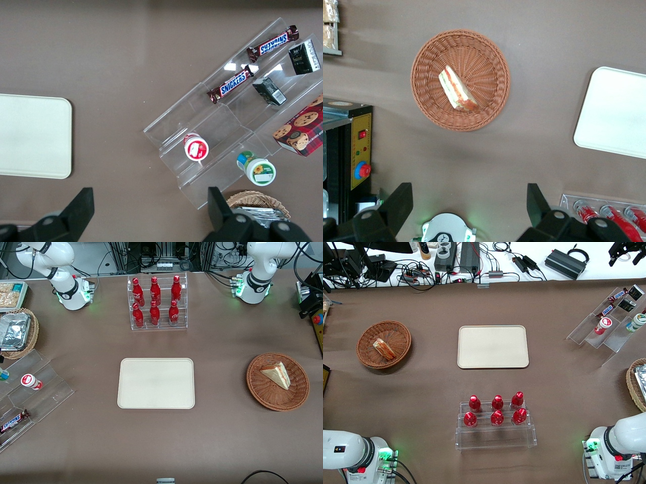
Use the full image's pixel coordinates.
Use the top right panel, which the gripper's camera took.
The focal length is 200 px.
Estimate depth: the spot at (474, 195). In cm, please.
about 71.5 cm
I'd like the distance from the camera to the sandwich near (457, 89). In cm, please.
about 53.0 cm
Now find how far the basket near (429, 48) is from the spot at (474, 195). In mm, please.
about 516 mm
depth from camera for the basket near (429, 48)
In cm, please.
about 56.5 cm
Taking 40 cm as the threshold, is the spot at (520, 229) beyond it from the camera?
yes
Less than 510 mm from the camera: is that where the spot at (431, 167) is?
no
